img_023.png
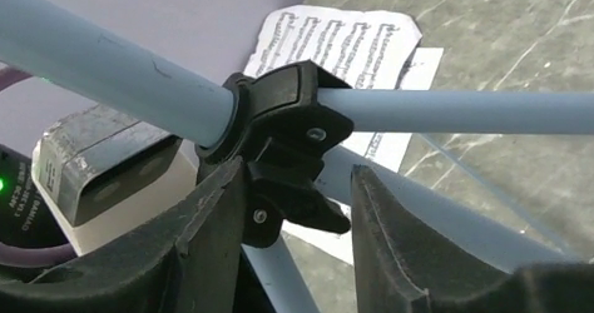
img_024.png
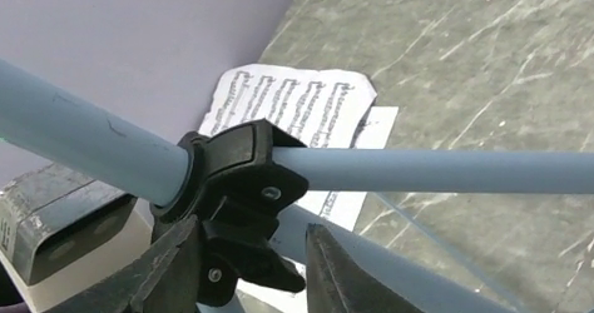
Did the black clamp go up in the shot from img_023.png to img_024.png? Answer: no
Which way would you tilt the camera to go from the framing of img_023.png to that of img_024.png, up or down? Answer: up
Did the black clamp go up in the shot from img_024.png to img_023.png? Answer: yes
